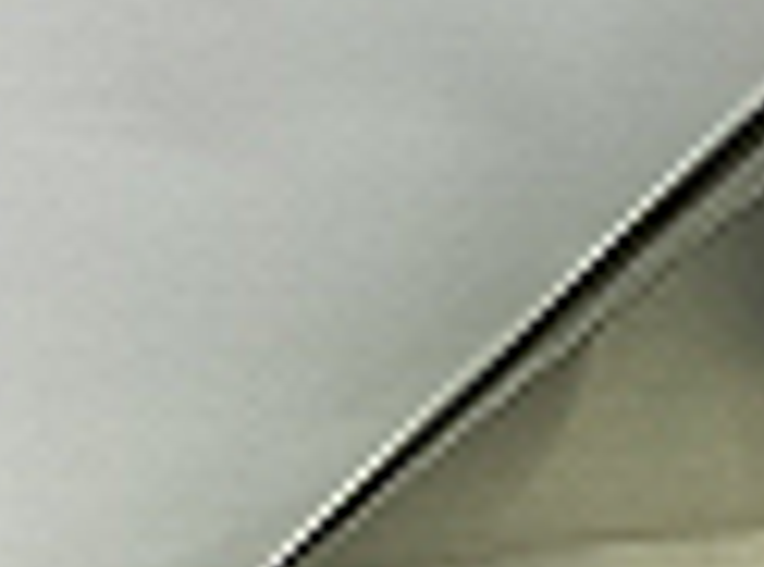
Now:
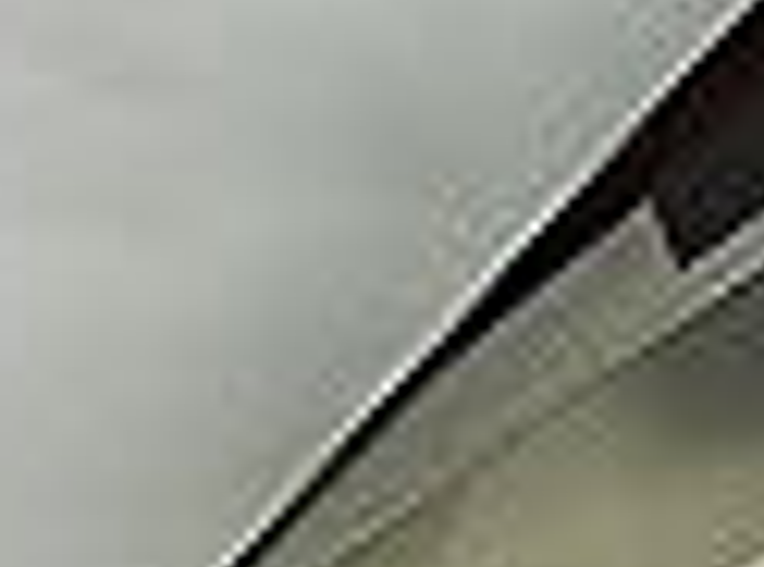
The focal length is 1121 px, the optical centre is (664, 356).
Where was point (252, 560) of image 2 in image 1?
[433, 435]
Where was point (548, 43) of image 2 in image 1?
out of view
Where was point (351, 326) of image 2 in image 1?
[564, 205]
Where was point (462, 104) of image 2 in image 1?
out of view
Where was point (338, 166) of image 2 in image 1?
[584, 44]
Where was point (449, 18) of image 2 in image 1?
out of view
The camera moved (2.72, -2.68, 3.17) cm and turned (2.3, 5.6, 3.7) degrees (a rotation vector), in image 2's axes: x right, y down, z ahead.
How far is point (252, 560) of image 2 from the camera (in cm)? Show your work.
Same point in image 1: (433, 435)
Lens distortion: small
Corrected for the turn = (433, 435) rotated by (-2.3, -5.6, -3.7) degrees = (322, 502)
Shift in x = 322 - 252 = 70 px
Pixels from centre = 322 - 664 = -342 px
Depth = (focal length · move right - pixels from centre · move ahead) / shift = (1121 · 2.72 - (-342) · 3.17) / 70 = (3049.12 - (-1084.14)) / 70 = 4133.26 / 70 = 59.0 cm
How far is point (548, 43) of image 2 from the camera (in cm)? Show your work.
Same point in image 1: out of view, so can't triangulate
Depth ≈ 30.3 cm
